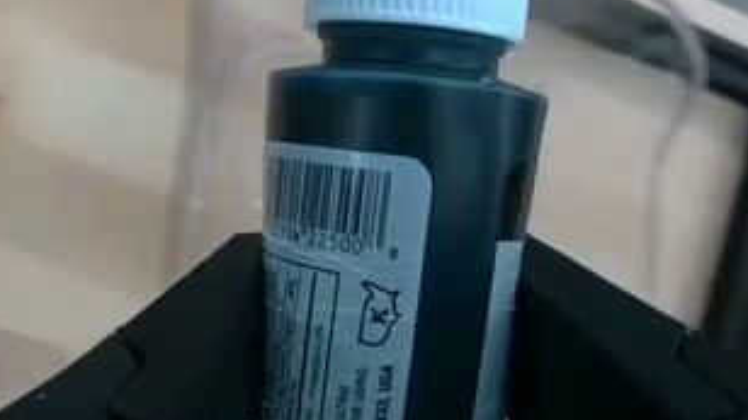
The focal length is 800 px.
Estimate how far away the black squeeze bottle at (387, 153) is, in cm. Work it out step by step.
Real size ≈ 3.0 cm
Opposite edges: (267, 146), (534, 162)
Size in the image = √((534 − 267)² + (162 − 146)²) = 267 px
Depth = focal length × real size ÷ size in the image = 800 × 3.0 ÷ 267 = 9.0 cm
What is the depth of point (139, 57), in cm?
34.1
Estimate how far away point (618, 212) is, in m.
0.37
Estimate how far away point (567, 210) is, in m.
0.36
